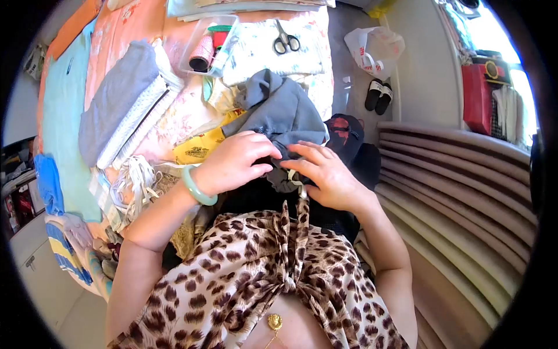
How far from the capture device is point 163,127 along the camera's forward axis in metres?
0.407

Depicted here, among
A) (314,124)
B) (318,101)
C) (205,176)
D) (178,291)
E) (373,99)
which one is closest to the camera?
(178,291)

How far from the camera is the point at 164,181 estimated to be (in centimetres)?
41.5

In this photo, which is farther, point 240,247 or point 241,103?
point 241,103

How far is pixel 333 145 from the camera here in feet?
1.410

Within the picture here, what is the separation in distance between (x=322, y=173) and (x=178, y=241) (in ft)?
1.387

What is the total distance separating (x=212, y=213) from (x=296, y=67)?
44.7cm

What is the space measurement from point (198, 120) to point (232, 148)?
0.225 m

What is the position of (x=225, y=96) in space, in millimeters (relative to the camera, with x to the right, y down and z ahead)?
(-111, -185, 390)

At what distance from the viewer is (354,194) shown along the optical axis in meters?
0.273

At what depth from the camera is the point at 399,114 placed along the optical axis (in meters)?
0.926

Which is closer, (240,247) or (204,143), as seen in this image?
(240,247)

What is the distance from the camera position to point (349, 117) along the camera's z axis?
0.497 metres

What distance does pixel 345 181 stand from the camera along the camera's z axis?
28.0cm

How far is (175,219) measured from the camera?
0.258 m

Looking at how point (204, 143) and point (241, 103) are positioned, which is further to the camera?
point (204, 143)

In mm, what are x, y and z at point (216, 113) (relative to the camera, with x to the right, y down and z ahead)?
(-138, -152, 417)

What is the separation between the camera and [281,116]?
1.220 ft

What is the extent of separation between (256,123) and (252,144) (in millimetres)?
113

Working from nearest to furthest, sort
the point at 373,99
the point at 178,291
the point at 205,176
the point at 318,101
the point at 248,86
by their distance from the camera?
the point at 178,291 < the point at 205,176 < the point at 248,86 < the point at 318,101 < the point at 373,99

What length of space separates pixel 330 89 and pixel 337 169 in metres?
0.287

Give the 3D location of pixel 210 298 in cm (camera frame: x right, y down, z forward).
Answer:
(-6.5, 13.3, 14.8)

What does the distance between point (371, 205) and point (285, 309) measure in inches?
8.50
